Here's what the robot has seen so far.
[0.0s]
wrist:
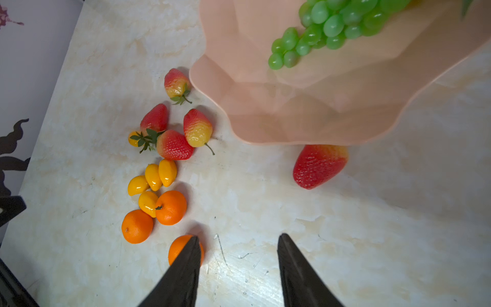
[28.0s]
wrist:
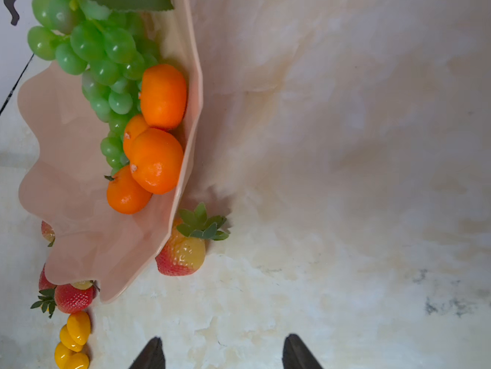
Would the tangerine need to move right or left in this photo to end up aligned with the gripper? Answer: right
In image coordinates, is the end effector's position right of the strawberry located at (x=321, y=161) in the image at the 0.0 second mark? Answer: nope
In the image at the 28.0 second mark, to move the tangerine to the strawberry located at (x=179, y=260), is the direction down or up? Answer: down
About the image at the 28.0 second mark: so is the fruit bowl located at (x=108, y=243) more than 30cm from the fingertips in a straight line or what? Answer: nope
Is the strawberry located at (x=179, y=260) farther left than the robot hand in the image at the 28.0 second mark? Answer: yep
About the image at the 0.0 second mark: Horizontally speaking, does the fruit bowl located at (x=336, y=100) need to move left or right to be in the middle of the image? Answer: left
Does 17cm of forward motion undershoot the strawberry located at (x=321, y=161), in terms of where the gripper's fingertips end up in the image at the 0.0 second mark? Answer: nope
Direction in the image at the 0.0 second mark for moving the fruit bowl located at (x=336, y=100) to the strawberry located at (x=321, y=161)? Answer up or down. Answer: down
